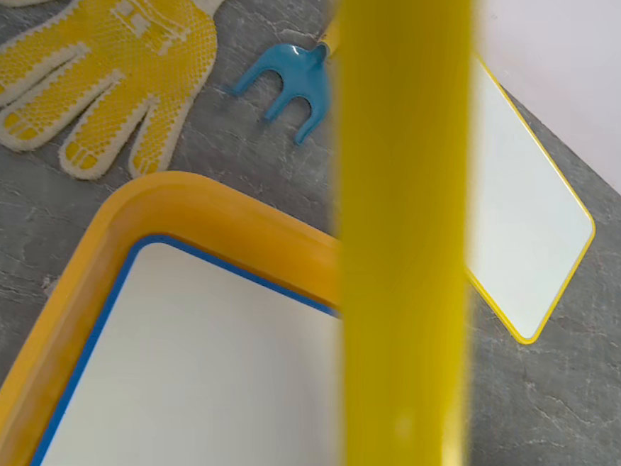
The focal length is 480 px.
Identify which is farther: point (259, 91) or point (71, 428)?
point (259, 91)

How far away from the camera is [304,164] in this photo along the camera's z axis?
439mm

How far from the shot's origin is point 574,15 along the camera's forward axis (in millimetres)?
502

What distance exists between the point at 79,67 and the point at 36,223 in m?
0.113

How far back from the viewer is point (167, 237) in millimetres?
364

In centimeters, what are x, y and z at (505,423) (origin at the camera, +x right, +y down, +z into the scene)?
(19.5, 17.8, 43.9)

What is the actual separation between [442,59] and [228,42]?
424mm

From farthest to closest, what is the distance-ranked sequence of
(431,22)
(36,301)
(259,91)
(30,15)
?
(259,91) → (30,15) → (36,301) → (431,22)

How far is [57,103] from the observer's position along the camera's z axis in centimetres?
37.0

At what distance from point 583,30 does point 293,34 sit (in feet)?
1.029

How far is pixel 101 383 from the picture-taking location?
0.318 m

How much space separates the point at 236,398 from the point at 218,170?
0.171m

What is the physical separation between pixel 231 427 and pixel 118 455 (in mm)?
71

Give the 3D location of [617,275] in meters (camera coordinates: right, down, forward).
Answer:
(0.399, 0.052, 0.569)

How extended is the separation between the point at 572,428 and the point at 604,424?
0.054m

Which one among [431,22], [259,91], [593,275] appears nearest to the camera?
[431,22]

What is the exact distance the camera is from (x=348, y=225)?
0.180 ft

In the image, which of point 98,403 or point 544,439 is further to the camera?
point 544,439

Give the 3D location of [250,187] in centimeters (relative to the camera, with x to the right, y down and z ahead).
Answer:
(-4.6, -3.3, 41.2)

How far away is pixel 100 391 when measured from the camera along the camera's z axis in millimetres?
317

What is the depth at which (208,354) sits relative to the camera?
1.144 ft

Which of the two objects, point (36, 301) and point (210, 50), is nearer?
point (36, 301)

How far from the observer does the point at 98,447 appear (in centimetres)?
30.5
